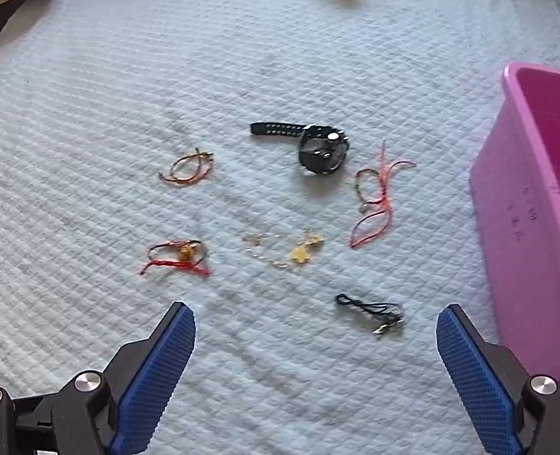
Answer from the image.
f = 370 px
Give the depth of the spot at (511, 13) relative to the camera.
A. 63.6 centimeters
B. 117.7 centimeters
A
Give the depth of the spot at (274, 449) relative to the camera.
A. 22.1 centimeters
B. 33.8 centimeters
B
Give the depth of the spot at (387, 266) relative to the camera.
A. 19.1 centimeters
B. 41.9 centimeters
B
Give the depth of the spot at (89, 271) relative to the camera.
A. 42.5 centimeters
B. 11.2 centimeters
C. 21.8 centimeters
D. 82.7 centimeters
A
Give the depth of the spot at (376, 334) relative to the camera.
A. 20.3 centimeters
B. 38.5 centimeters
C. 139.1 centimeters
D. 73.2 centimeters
B
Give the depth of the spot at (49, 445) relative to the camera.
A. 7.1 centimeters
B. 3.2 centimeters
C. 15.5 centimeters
A
